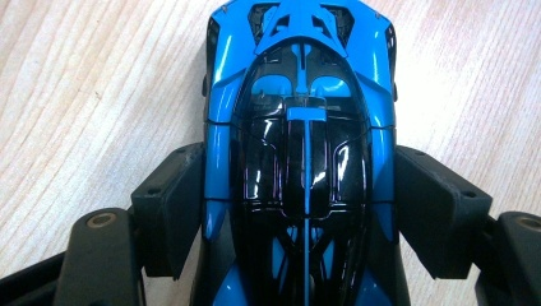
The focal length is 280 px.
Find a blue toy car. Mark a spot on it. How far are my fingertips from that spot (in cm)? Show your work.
Where the fingertips would meet: pixel (294, 171), depth ≈ 11.4 cm
Blue toy car: pixel (301, 249), depth ≈ 7.5 cm
Ahead = object depth - fingertip depth = 7.5 - 11.4 = -3.9 cm
Right of the fingertips ≈ -0.1 cm
Down from the fingertips ≈ 1.9 cm
Total distance = √(ahead² + right² + down²) = √((-3.9)² + (-0.1)² + 1.9²) = 4.3 cm
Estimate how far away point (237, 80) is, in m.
0.085
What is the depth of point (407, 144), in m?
0.118
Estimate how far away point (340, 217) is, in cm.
7.7
